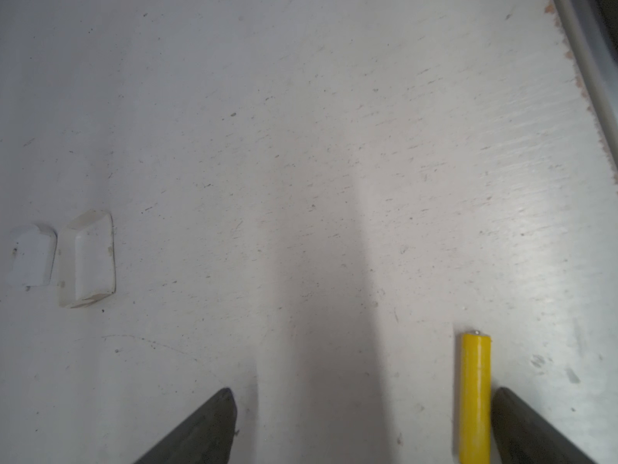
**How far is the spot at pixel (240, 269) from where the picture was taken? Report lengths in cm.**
Estimated at 15 centimeters.

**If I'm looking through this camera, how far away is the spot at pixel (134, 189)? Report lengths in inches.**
The spot at pixel (134, 189) sits about 8 inches away.

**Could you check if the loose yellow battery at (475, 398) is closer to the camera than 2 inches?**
No.

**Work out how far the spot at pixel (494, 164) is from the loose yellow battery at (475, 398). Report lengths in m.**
Around 0.09 meters, point to point.

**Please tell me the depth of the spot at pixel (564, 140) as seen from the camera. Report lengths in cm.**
Somewhere near 9 centimeters.

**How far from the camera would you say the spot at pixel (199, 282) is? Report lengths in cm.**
Roughly 16 centimeters.

